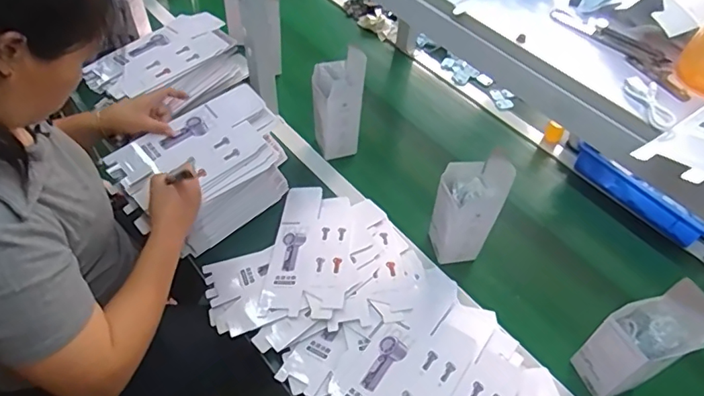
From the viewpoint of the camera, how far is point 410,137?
1.31 meters

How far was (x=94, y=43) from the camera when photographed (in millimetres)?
565

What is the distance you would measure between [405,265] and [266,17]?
1.855 feet

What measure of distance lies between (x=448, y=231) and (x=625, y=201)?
0.38 metres

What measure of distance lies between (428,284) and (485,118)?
553 millimetres

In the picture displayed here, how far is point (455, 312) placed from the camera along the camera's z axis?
31.10 inches

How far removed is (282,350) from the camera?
30.82 inches

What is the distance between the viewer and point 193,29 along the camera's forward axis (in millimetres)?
1038

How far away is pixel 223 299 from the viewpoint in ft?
2.75

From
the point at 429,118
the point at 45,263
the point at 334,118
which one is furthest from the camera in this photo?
the point at 429,118

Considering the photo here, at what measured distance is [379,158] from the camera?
1.34 m

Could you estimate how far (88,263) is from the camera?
0.71 m

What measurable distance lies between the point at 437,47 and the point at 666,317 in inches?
32.96

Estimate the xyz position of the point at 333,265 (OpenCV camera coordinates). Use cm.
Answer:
(-3.1, 11.4, 85.6)

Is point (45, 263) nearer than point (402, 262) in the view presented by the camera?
Yes

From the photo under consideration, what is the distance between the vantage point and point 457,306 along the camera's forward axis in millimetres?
801

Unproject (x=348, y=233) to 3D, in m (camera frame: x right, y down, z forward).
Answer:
(-0.005, 0.063, 0.901)

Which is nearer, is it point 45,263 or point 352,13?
point 45,263

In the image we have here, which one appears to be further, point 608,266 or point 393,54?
point 393,54

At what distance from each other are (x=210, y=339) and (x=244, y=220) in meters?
0.24

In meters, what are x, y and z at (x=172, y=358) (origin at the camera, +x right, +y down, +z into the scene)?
(-0.336, 0.300, 0.947)

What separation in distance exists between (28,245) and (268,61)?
0.64m

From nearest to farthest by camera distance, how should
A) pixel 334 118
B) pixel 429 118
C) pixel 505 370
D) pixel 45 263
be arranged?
pixel 45 263 → pixel 505 370 → pixel 334 118 → pixel 429 118
